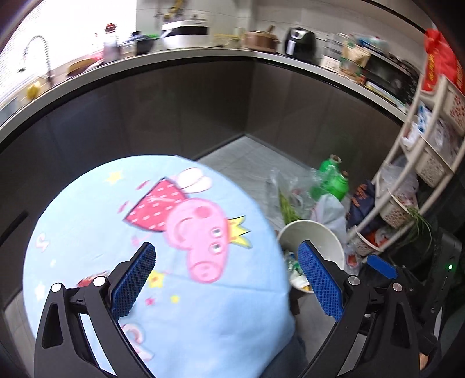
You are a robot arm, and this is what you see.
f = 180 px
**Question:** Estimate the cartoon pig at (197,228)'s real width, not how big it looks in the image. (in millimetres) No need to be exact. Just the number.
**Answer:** 86

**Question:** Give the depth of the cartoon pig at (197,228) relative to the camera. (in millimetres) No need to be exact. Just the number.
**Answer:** 299

